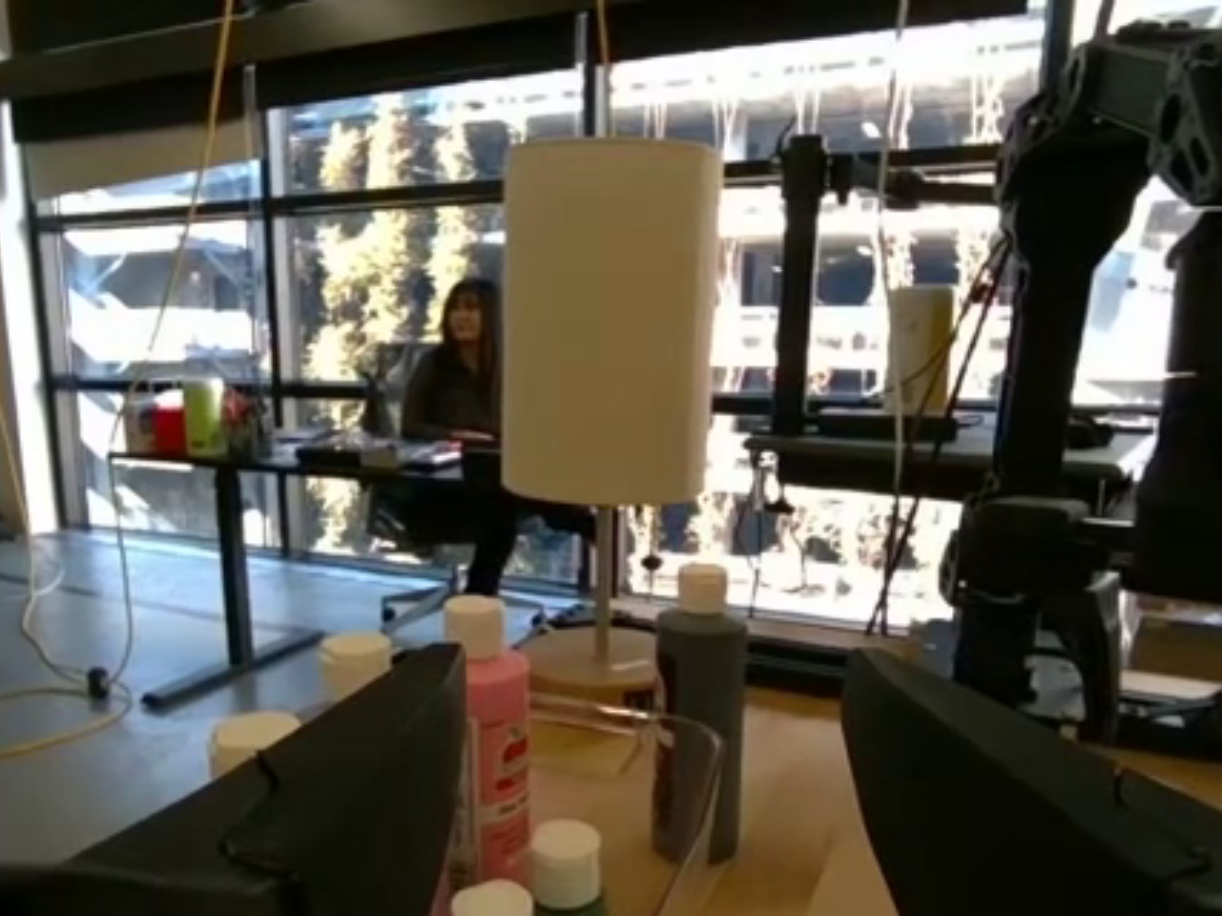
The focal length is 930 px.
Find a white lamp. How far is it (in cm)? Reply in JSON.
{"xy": [611, 198], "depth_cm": 60.7}
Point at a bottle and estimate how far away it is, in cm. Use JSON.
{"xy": [702, 648], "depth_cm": 48.5}
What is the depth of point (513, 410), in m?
0.679
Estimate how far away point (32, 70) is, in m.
4.122
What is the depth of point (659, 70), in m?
3.320
